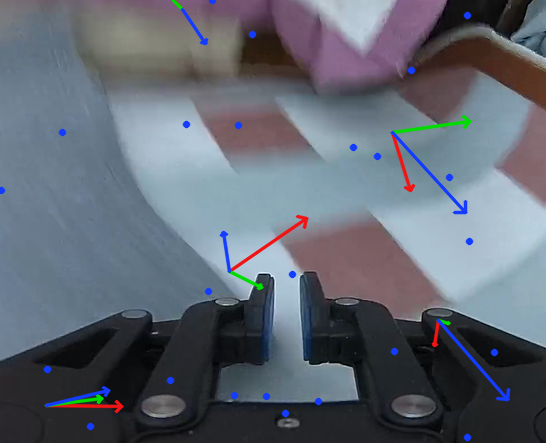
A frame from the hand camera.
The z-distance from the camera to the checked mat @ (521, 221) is 24.9 centimeters.
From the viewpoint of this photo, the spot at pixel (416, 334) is 8.7 centimeters away.
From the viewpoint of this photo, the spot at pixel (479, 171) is 28.3 centimeters away.
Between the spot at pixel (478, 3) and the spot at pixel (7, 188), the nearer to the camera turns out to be the spot at pixel (7, 188).
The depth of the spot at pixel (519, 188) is 26.8 centimeters.
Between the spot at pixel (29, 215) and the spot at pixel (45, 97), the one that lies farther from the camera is the spot at pixel (45, 97).
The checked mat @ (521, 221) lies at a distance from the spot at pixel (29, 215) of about 28.4 centimeters.
